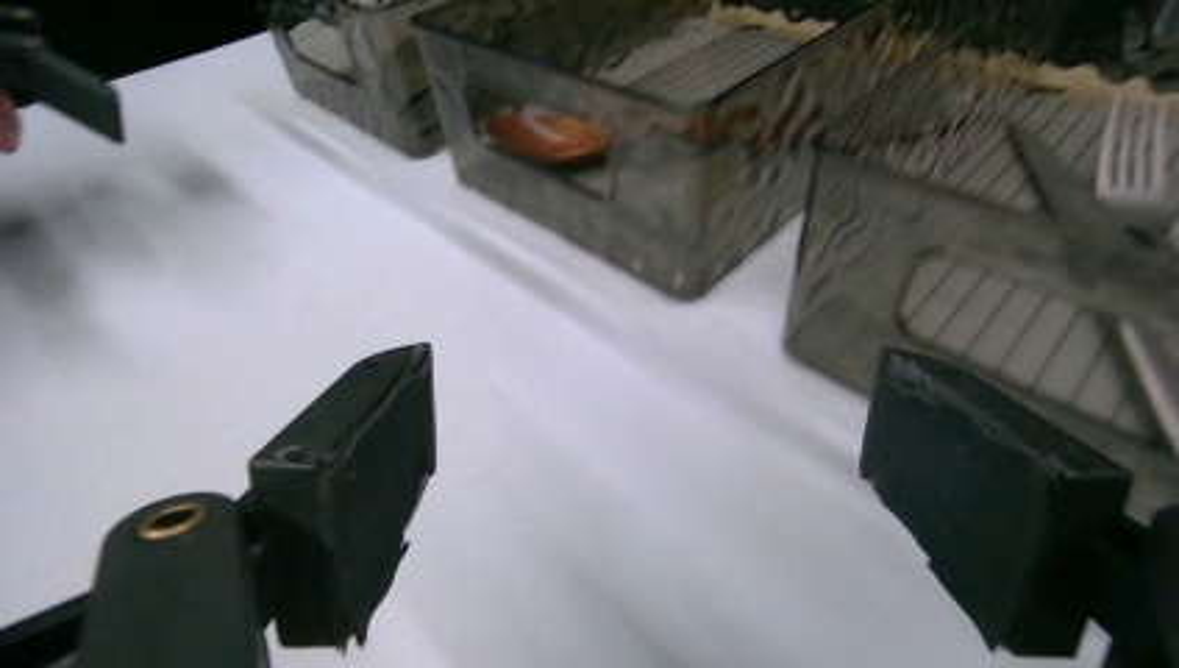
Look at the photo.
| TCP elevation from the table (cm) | 7.0 |
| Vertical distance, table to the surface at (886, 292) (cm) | 4.1 |
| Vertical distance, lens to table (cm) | 15.5 |
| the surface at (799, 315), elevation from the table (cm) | 1.8 |
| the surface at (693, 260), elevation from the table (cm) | 1.8 |
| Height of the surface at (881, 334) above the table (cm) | 2.7 |
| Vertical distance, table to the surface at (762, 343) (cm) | 0.0 |
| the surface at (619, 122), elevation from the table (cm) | 6.5 |
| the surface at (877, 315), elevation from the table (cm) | 3.2 |
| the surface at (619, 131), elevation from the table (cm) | 6.2 |
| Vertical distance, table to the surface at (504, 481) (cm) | 0.0 |
